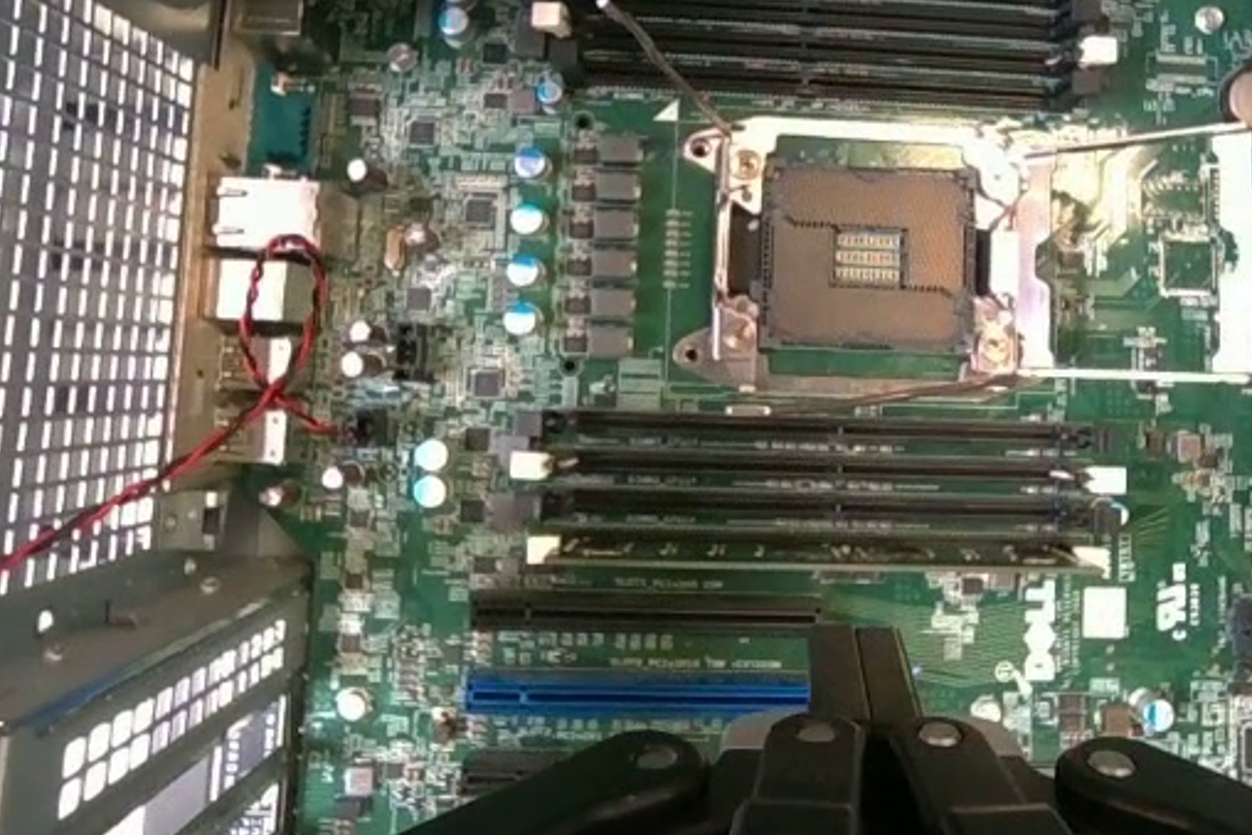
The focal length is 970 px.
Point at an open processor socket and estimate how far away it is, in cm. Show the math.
Location: (858, 254)
Edges: (979, 378), (984, 127)
Apparent size = sqrt((984 - 979)^2 + (378 - 127)^2) = 251 px
Actual size: about 7.0 cm
Depth = focal length * actual size / apparent size = 970 * 7.0 / 251 = 27.1 cm
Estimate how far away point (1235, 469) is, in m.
0.268
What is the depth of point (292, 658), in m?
0.240
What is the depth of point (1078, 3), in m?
0.261
